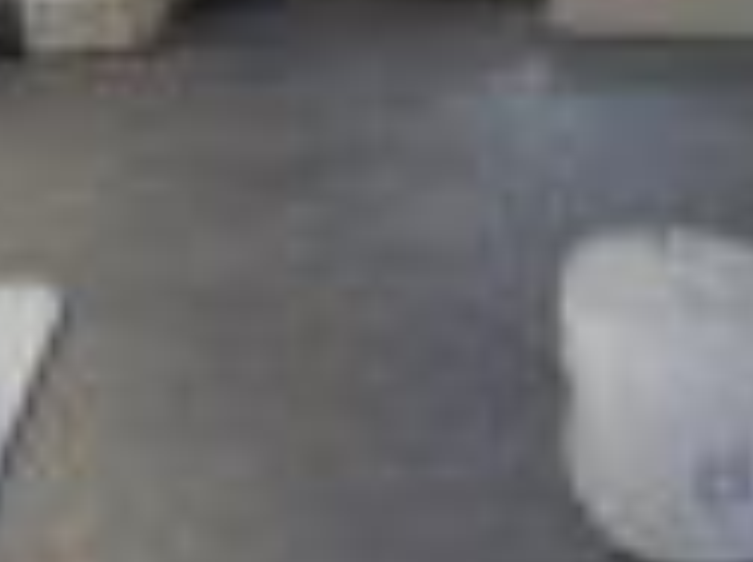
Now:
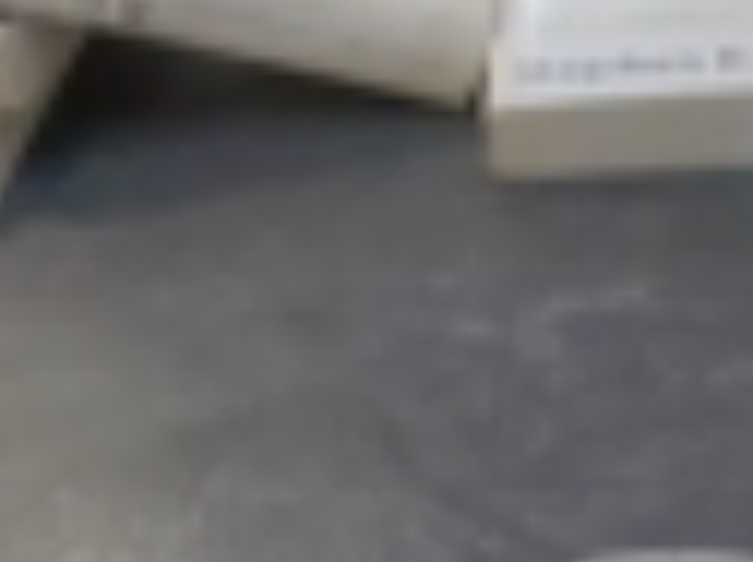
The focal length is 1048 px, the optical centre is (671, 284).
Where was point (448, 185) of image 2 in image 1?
[514, 33]
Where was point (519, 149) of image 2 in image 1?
[570, 8]
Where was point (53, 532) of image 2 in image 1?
[191, 213]
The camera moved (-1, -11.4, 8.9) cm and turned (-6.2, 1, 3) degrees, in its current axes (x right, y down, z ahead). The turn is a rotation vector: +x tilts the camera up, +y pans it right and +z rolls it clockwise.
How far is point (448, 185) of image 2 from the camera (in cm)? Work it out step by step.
In image 1: (514, 33)
Lens distortion: small
Without the rotation = (514, 33) rotated by (6.2, -1, -3) degrees = (473, -82)
Shift in y = -82 - 185 = -267 px
Pixels from centre = -82 - 284 = -366 px
Depth = (focal length × move down - pixels from centre × move ahead) / shift = (1048 × (-11.4) - (-366) × 8.9) / (-267) = (-11947.2 - (-3257.4)) / (-267) = -8689.8 / (-267) = 32.5 cm
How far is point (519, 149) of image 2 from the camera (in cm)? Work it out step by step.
In image 1: (570, 8)
Lens distortion: small
Without the rotation = (570, 8) rotated by (6.2, -1, -3) degrees = (530, -112)
Shift in y = -112 - 149 = -261 px
Pixels from centre = -112 - 284 = -396 px
Depth = (focal length × move down - pixels from centre × move ahead) / shift = (1048 × (-11.4) - (-396) × 8.9) / (-261) = (-11947.2 - (-3524.4)) / (-261) = -8422.8 / (-261) = 32.3 cm
